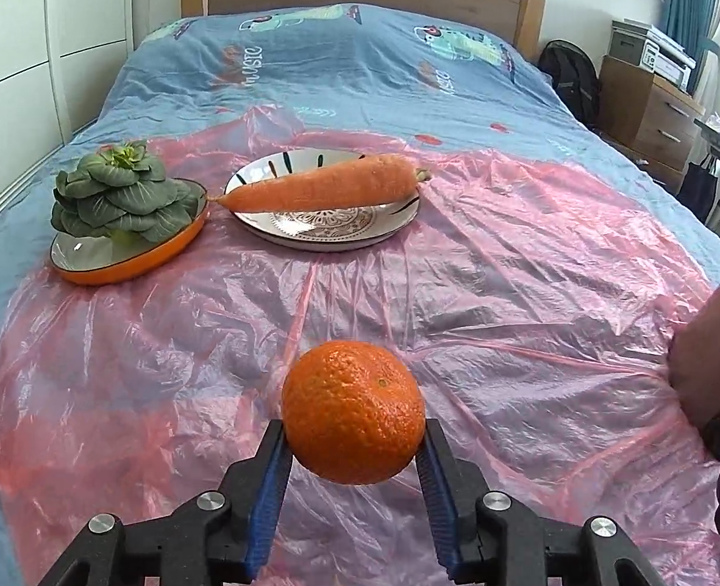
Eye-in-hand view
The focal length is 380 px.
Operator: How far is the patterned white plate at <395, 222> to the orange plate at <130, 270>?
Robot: roughly 23cm
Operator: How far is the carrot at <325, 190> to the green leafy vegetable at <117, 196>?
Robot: roughly 18cm
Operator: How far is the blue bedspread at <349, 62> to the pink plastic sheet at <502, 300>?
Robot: roughly 85cm
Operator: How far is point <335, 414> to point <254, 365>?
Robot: roughly 13cm
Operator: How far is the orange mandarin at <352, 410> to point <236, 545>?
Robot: roughly 5cm
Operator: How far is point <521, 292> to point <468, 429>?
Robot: roughly 13cm
